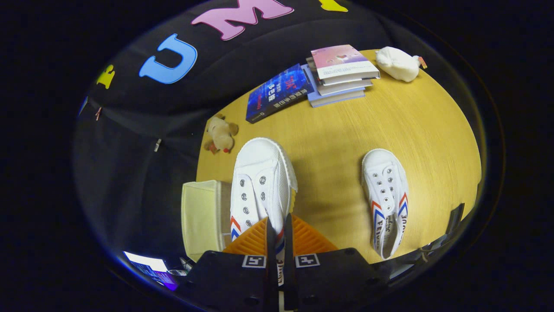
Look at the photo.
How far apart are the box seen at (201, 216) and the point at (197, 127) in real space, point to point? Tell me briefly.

Straight line: 0.824 metres.

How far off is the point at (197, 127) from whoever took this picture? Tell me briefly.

The depth is 0.902 metres.

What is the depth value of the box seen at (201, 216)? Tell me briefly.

The camera is 0.360 metres from the box seen at (201, 216).

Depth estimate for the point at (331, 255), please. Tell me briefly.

Depth: 0.063 metres.

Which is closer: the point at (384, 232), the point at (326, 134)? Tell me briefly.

Going with the point at (384, 232).

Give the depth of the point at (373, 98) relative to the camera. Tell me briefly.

0.284 metres or so.

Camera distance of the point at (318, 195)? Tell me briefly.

About 0.301 metres.

